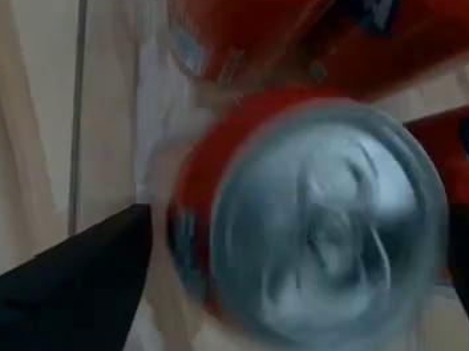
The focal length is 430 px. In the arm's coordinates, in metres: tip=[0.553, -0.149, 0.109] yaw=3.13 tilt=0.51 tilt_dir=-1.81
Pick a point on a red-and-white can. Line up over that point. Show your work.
Red-and-white can: pixel (310, 205)
Where the gripper would land: (287, 220)
Error right in the picture ≈ -0.001 m
Error up in the picture ≈ 0.003 m
Picture right, in the arm's axes = (cos(yaw), sin(yaw)) = (cos(3.13), sin(3.13)) = (-1.000, 0.012)
Picture up, in the arm's axes = (-sin(yaw), cos(yaw)) = (-0.012, -1.000)
Move = error right * picture right + error up * picture up = -0.001 * (-1.000, 0.012) + 0.003 * (-0.012, -1.000) = (0.001, -0.003) m
Target = tip + move = (0.553, -0.149) + (0.001, -0.003) = (0.554, -0.152) m
Length of the move = sqrt(0.001^2 + (-0.003)^2) = 0.003 m
Lined up to begin with (within 0.02 m)? 0.003 < 0.02, so yes
